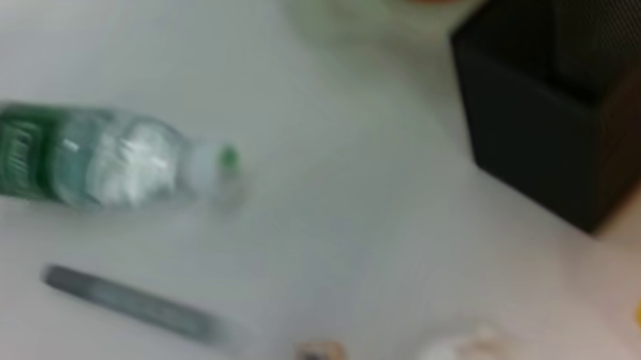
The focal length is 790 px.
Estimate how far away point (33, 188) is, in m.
0.45
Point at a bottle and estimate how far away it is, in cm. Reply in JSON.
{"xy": [86, 159], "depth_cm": 43.2}
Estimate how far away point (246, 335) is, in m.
0.40
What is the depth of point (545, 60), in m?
0.40
